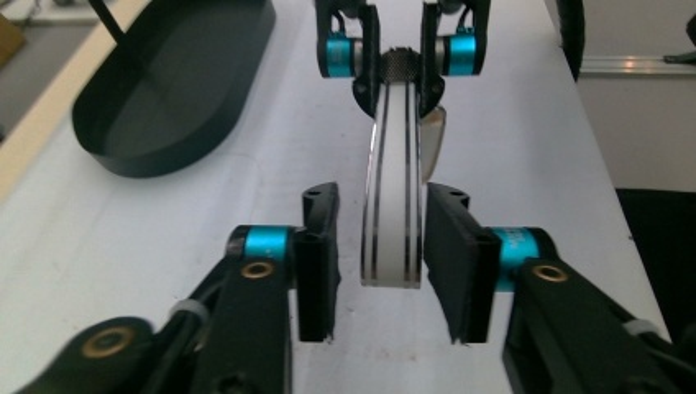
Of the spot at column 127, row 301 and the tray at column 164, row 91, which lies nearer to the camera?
Should be the spot at column 127, row 301.
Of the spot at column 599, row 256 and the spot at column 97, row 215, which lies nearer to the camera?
Should be the spot at column 599, row 256.
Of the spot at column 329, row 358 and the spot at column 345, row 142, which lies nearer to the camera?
Should be the spot at column 329, row 358.
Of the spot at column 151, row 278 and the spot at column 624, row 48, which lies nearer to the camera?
Should be the spot at column 151, row 278.
